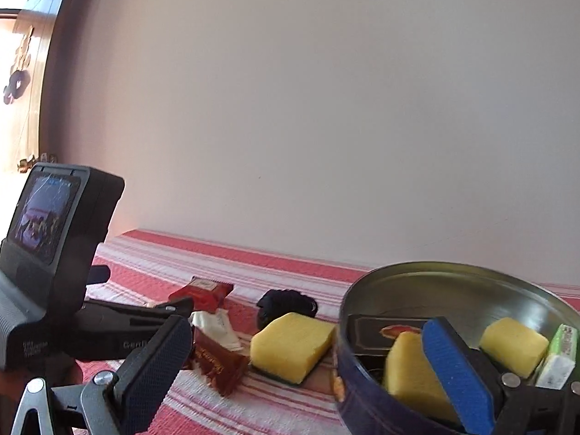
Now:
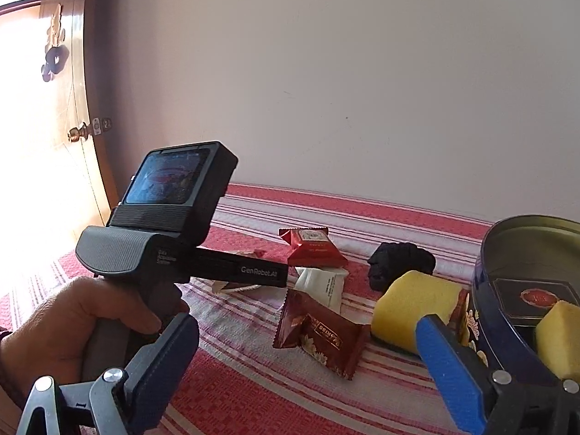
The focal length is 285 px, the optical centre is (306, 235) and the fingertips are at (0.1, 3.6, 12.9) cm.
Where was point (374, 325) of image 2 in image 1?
[252, 356]
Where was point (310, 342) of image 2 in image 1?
[197, 366]
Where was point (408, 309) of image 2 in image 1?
[281, 344]
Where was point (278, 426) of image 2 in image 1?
[168, 430]
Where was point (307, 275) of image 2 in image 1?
[199, 316]
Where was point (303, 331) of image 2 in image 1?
[191, 356]
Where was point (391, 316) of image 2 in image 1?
[266, 349]
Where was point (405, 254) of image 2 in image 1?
[287, 299]
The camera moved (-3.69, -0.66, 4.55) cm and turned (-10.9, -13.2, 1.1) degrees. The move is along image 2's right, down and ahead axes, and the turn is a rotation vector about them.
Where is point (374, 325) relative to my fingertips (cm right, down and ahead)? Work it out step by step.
Match in image 1: (252, 356)
Lens distortion: too large to triangulate
Estimated depth ≈ 18.3 cm
Right of the camera ≈ 4.6 cm
Down from the camera ≈ 6.1 cm
Offset = (right, down, depth) - fingertips = (4.6, 6.1, 18.3) - (0.1, 3.6, 12.9) = (4.5, 2.5, 5.4) cm
Between the fingers? no
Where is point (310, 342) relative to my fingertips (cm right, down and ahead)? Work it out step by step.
Match in image 1: (197, 366)
Lens distortion: too large to triangulate
Estimated depth ≈ 18.4 cm
Right of the camera ≈ 0.3 cm
Down from the camera ≈ 7.3 cm
Offset = (right, down, depth) - fingertips = (0.3, 7.3, 18.4) - (0.1, 3.6, 12.9) = (0.2, 3.7, 5.5) cm
Between the fingers? no
